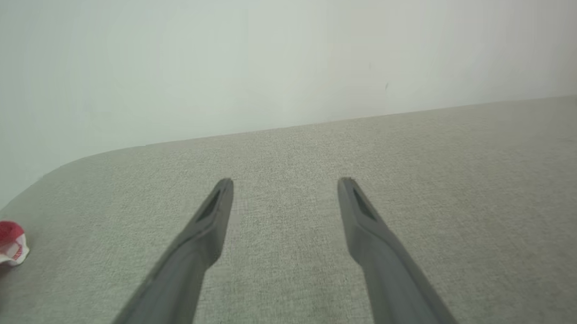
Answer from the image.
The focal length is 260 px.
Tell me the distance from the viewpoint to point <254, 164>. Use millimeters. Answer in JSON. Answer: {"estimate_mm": 285}
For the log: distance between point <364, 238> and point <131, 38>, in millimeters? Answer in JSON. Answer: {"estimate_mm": 539}
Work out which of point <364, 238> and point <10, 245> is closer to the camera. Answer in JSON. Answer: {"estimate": "point <364, 238>"}
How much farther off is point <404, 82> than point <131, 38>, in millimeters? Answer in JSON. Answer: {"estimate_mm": 92}
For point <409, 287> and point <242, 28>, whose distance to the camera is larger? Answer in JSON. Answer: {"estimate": "point <242, 28>"}
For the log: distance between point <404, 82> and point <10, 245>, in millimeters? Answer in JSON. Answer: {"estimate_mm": 634}
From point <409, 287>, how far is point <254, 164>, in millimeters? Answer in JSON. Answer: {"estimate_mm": 234}
